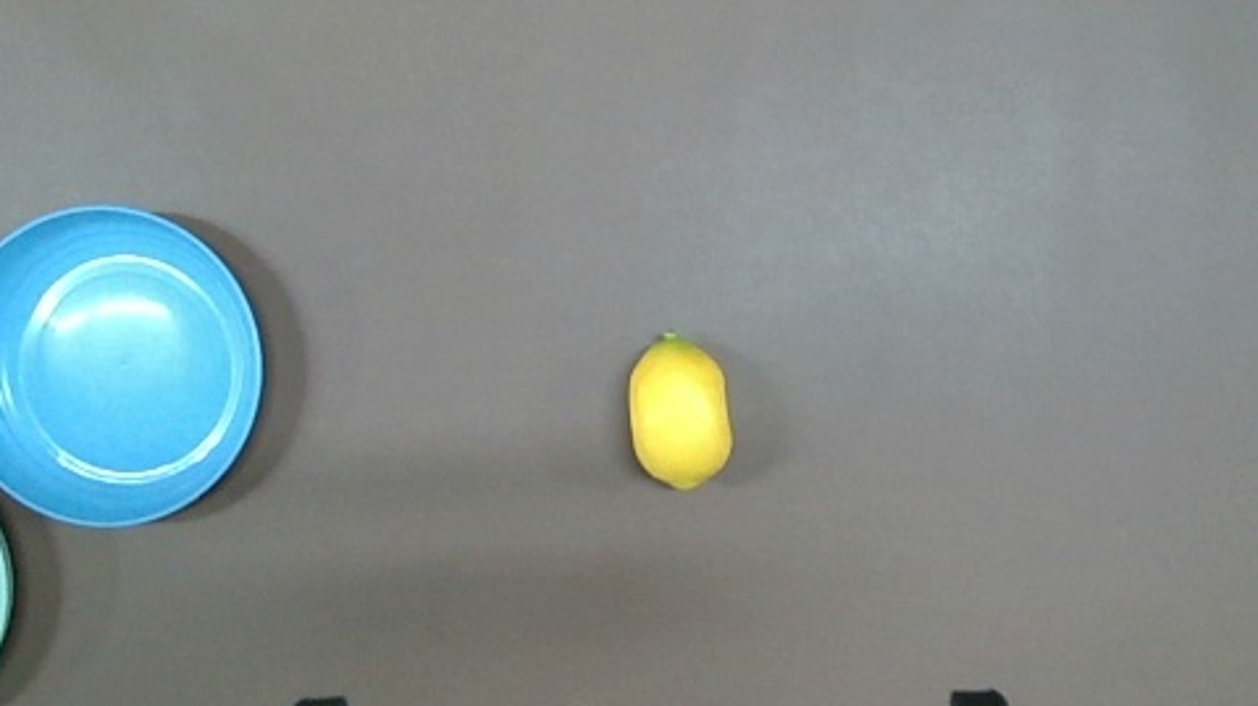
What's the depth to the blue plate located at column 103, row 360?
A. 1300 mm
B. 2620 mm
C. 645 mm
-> C
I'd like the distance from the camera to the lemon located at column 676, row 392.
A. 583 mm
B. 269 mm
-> A
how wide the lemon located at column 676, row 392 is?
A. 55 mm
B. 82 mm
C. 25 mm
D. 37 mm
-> A
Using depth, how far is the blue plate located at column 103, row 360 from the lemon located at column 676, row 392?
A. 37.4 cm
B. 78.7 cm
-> A
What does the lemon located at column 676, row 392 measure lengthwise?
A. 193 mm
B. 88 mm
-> B
